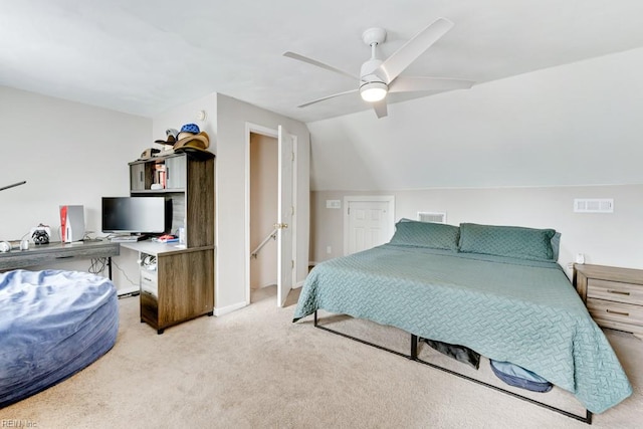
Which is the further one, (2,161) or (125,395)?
(2,161)

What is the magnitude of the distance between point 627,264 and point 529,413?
2358 mm

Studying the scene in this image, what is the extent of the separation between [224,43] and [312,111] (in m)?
1.60

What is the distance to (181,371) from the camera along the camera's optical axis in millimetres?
2104

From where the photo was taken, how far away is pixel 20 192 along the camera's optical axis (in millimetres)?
3029

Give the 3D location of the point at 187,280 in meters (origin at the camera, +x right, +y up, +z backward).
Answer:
(-1.32, -0.65, -2.87)

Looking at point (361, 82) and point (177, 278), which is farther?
point (177, 278)

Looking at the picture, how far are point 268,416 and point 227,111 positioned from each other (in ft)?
9.11

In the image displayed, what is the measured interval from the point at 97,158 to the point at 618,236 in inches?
230

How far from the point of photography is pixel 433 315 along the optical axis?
2.10 metres

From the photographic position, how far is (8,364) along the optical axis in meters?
1.67

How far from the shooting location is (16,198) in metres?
3.01

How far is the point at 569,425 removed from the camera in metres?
1.62

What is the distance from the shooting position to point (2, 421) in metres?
1.61

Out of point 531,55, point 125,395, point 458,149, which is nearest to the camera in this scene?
point 125,395

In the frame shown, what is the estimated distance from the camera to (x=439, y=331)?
2076 millimetres

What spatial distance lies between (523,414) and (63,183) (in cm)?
466

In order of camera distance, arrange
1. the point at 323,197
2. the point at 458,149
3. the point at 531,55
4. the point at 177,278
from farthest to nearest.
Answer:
the point at 323,197
the point at 458,149
the point at 177,278
the point at 531,55

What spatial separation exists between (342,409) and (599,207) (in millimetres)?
3327

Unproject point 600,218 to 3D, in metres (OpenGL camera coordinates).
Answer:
(2.93, -0.04, -3.05)

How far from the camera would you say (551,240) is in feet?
10.4

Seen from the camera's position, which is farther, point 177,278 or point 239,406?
point 177,278

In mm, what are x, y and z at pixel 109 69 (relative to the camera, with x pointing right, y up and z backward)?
(-1831, 1247, -2504)
